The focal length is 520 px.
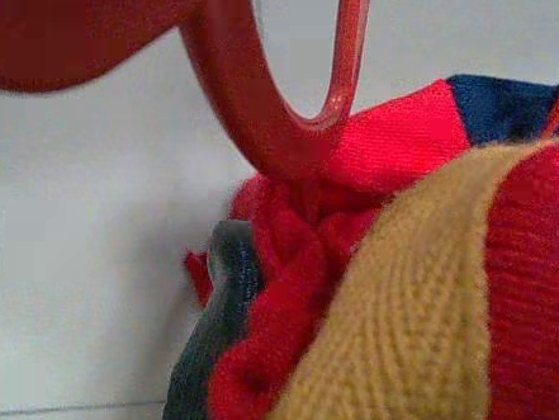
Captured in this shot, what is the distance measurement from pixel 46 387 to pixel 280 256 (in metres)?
0.635

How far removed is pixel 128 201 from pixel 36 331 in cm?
19.2

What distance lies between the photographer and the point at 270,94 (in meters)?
0.067

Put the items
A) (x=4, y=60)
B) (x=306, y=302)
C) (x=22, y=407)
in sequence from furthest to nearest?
(x=22, y=407), (x=306, y=302), (x=4, y=60)

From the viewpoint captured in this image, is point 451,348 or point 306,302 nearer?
point 451,348

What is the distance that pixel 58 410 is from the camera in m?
0.614

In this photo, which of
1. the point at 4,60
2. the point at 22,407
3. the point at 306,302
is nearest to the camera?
the point at 4,60

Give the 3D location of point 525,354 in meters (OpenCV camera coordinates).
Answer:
(0.022, 0.013, 0.048)

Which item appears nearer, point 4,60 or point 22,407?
point 4,60

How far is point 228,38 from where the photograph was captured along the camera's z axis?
0.179 ft

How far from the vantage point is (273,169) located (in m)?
0.075

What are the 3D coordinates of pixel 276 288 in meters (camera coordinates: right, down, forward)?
(0.000, 0.011, 0.072)

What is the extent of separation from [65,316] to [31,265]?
75 mm

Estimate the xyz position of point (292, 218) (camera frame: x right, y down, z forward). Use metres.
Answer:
(0.002, 0.001, 0.083)

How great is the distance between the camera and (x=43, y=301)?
614mm

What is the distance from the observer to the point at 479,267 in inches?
1.91

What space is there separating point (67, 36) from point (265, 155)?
0.035 meters

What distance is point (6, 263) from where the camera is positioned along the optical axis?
61.5 cm

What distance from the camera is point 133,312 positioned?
61.3 centimetres

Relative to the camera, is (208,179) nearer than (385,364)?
No

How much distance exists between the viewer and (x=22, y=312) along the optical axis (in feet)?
2.015

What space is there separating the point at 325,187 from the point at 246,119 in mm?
36

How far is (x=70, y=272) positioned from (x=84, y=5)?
0.629 metres
